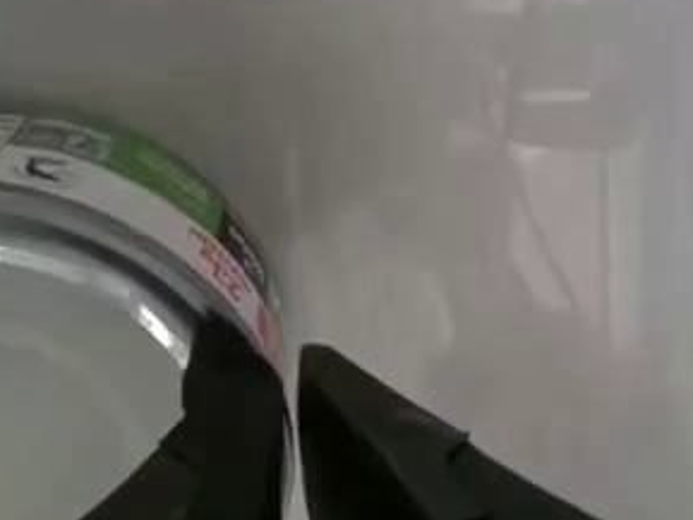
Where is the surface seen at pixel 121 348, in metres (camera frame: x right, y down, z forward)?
(-0.031, 0.012, 0.104)

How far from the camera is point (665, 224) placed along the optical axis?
12.6cm

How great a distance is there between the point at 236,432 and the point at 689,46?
0.264 feet

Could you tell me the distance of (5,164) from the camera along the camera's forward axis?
9.3 cm

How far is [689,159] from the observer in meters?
0.12

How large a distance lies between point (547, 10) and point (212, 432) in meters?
0.07

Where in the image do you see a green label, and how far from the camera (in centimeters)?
(154,173), 10.6 centimeters

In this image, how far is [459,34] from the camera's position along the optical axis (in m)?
0.11

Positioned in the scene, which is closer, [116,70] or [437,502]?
[437,502]

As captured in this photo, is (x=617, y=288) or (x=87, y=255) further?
(x=617, y=288)

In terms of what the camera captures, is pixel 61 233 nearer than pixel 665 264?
Yes

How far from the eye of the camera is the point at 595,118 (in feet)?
0.38

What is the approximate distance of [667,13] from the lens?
10.9 cm

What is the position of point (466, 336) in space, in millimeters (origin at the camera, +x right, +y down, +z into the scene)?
(19, 13, 134)

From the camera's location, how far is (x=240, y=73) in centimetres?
10.8

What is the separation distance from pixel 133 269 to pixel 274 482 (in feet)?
0.12

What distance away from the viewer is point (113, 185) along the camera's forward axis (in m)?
0.10

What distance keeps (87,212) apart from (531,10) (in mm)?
64
